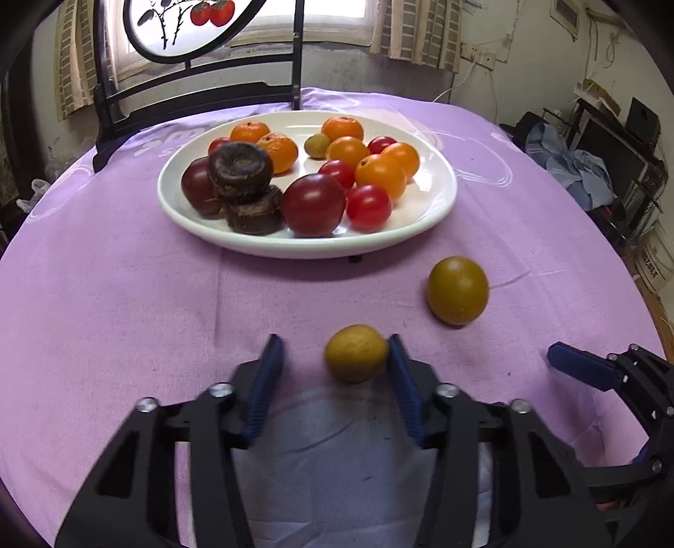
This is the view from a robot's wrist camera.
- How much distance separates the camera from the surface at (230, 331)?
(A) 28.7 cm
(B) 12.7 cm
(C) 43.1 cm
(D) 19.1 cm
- (B)
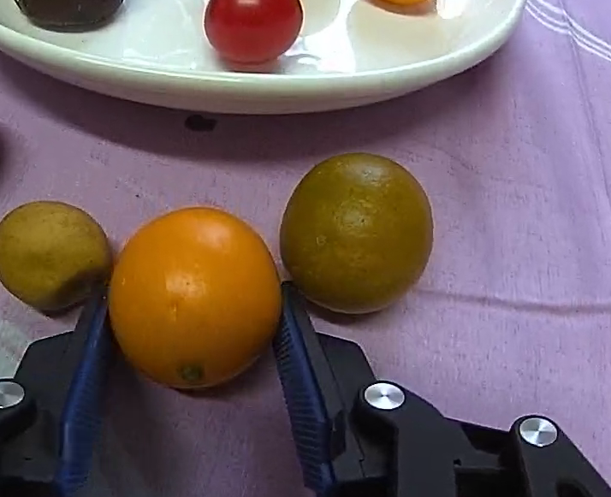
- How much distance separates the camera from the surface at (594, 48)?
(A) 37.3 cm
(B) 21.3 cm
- (B)
